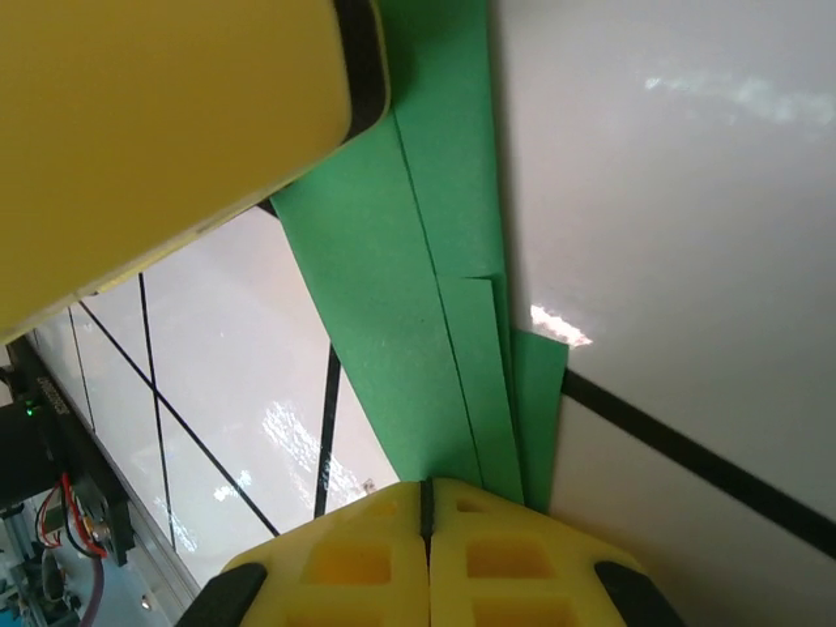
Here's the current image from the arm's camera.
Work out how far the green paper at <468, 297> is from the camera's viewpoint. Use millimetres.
75
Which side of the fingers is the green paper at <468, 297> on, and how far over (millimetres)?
right: 5
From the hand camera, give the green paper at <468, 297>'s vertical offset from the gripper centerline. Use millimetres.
up: 42
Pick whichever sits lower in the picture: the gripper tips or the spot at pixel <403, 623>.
the spot at pixel <403, 623>
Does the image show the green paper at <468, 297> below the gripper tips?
no
